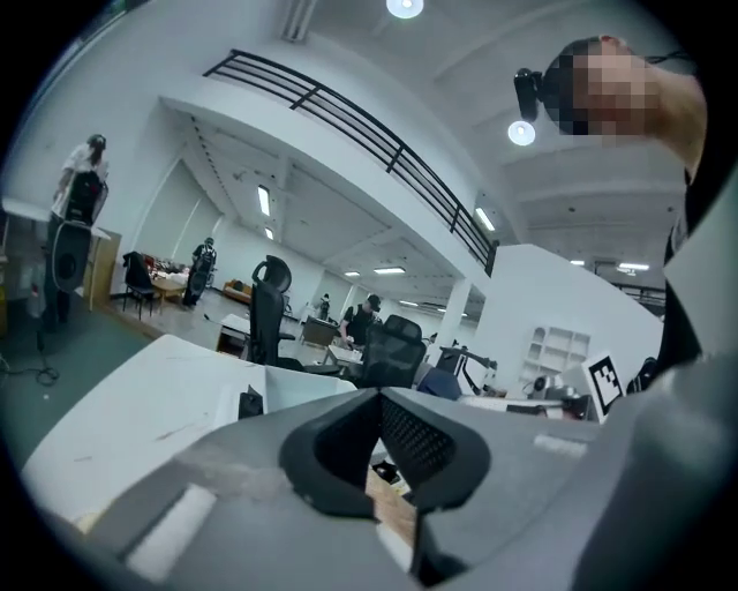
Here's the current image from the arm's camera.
The extra depth of pixel <280, 201> over pixel <227, 330> is 1.60 m.
The extra depth of pixel <306, 336> over pixel <445, 245> is 1.29 m.
The extra depth of pixel <514, 248> over pixel <251, 156> is 1.22 m.
From pixel <280, 201> to pixel <227, 330> it is 2.81 m.
Pixel <236, 197> lies at roughly 3.58 m from the camera.
The distance of pixel <306, 336> from pixel <236, 197> is about 4.11 m.
